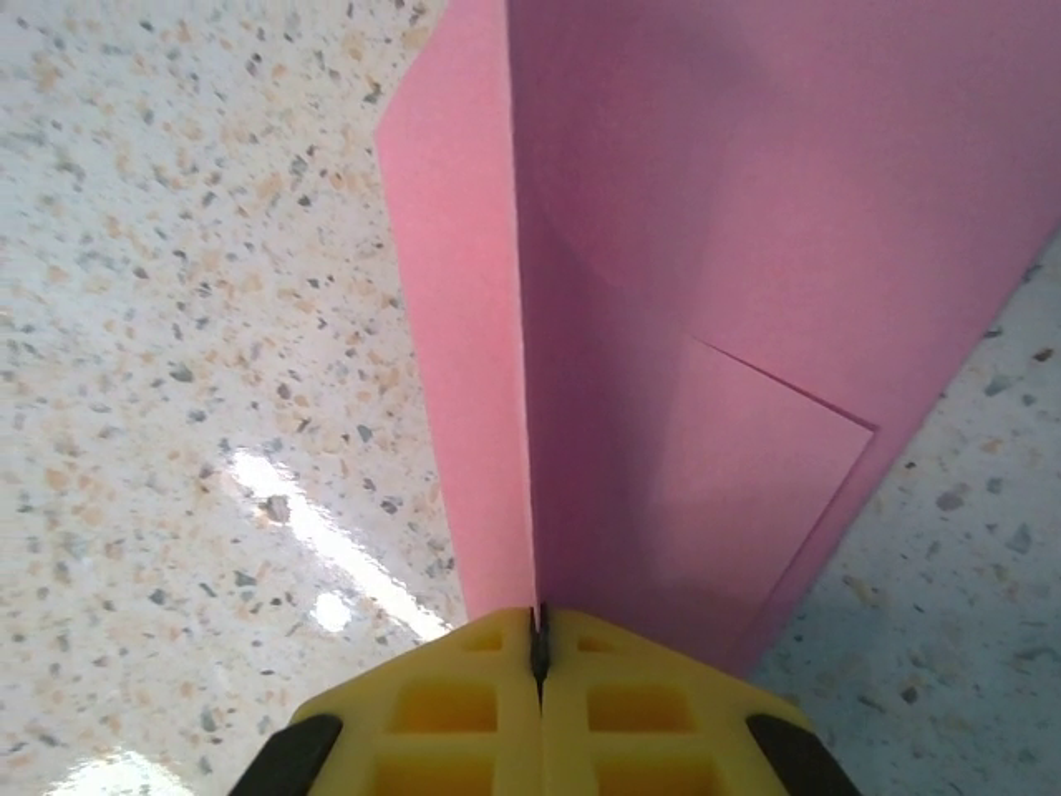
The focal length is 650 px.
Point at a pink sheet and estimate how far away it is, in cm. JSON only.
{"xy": [786, 206], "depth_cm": 9.3}
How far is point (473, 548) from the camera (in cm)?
10.3
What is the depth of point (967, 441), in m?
0.09
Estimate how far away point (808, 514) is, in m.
0.09
